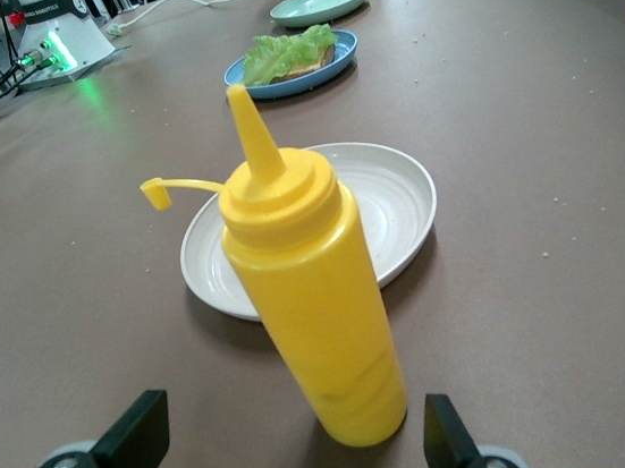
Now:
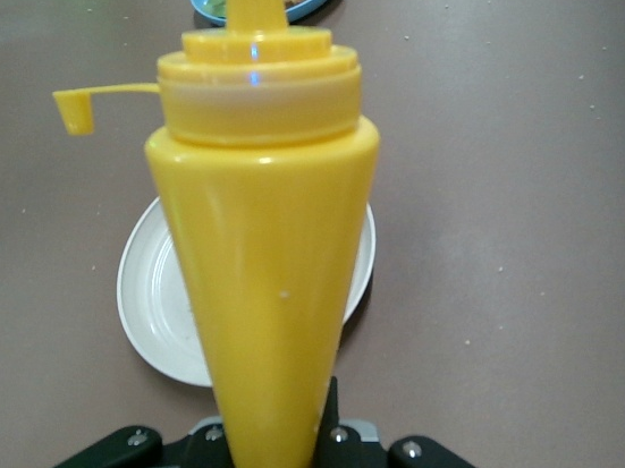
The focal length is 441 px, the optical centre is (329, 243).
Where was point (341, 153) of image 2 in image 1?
moved
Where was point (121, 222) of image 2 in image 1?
[171, 232]
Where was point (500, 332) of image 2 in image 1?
[573, 240]
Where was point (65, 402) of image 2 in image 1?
[115, 381]
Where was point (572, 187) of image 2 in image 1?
[596, 138]
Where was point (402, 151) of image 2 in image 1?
[433, 142]
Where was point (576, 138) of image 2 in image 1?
[586, 110]
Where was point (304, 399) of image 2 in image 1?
moved
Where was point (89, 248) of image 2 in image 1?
[138, 255]
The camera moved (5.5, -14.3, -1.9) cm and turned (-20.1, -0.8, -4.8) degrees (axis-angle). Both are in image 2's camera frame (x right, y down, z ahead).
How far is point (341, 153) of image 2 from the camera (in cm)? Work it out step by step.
Match in image 1: it moved, so can't triangulate
Depth by eye ≈ 8.3 cm
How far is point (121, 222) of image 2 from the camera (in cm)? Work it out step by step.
Match in image 1: (171, 232)
Lens distortion: small
Corrected for the turn = (171, 232) rotated by (20.1, 0.8, 4.8) degrees = (174, 55)
Shift in y = 55 - 222 = -167 px
Pixels from centre = 55 - 243 = -188 px
Depth = (focal length * move down - pixels from centre * move ahead) / shift = (441 * (-14.3) - (-188) * (-1.9)) / (-167) = (-6306.3 - 357.2) / (-167) = -6663.5 / (-167) = 39.9 cm
